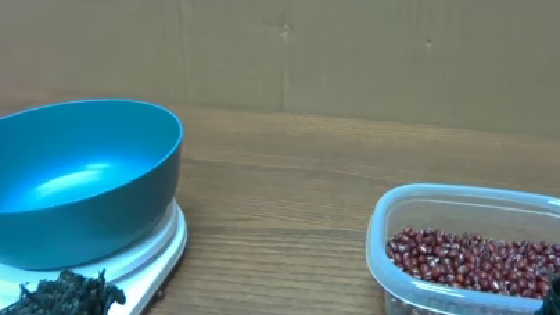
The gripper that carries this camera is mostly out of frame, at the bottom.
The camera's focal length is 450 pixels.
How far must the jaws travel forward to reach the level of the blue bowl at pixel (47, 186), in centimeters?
~25cm
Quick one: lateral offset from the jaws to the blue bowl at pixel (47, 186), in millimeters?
Left: 236mm
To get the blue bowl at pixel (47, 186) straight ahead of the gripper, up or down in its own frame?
Down
